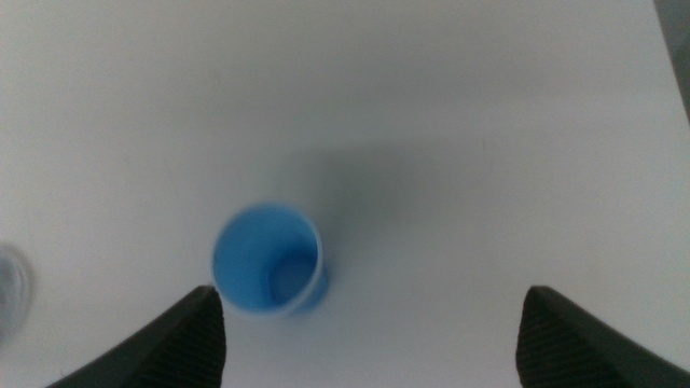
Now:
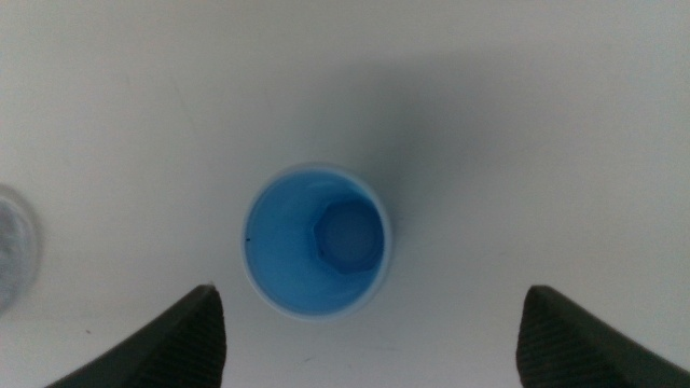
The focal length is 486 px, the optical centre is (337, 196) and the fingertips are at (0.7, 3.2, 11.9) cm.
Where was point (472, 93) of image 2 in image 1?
[391, 172]
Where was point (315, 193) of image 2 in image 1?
[271, 239]
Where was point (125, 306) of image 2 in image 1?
[99, 346]
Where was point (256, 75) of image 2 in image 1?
[230, 157]
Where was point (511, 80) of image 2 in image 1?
[417, 164]
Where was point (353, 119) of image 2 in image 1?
[303, 190]
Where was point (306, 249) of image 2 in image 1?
[261, 290]
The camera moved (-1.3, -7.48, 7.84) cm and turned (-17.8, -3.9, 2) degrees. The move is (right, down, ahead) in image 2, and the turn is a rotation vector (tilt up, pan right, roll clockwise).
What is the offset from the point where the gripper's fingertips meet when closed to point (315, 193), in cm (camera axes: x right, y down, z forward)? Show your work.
Match in image 1: (271, 239)
Lens distortion: small
Without the rotation = (271, 239) rotated by (17.8, 3.9, -2) degrees = (303, 88)
Parallax in y = 88 − 193 = -105 px
Pixels from centre = 88 − 196 = -108 px
Depth = (focal length × move down − pixels from centre × move ahead) ÷ parallax = (486 × (-7.48) − (-108) × 7.84) ÷ (-105) = (-3635.28 − (-846.72)) ÷ (-105) = -2788.56 ÷ (-105) = 26.6 cm
Right of the camera = (x − centre x) × depth ÷ focal length = (315 − 337) × 26.6 ÷ 486 = -1.2 cm
Down from the camera = (y − centre y) × depth ÷ focal length = (193 − 196) × 26.6 ÷ 486 = -0.2 cm
Offset = (right, down, depth) − fingertips = (-1.2, -0.2, 26.6) − (0.7, 3.2, 11.9) = (-1.9, -3.4, 14.7) cm
Between the fingers? no
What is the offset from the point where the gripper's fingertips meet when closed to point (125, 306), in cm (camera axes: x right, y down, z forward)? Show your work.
Match in image 1: (99, 346)
Lens distortion: small
Without the rotation = (99, 346) rotated by (17.8, 3.9, -2) degrees = (151, 195)
Parallax in y = 195 − 306 = -111 px
Pixels from centre = 195 − 196 = -1 px
Depth = (focal length × move down − pixels from centre × move ahead) ÷ parallax = (486 × (-7.48) − (-1) × 7.84) ÷ (-111) = (-3635.28 − (-7.84)) ÷ (-111) = -3627.44 ÷ (-111) = 32.7 cm
Right of the camera = (x − centre x) × depth ÷ focal length = (125 − 337) × 32.7 ÷ 486 = -14.3 cm
Down from the camera = (y − centre y) × depth ÷ focal length = (306 − 196) × 32.7 ÷ 486 = 7.4 cm
Offset = (right, down, depth) − fingertips = (-14.3, 7.4, 32.7) − (0.7, 3.2, 11.9) = (-15.0, 4.2, 20.8) cm
Between the fingers? no
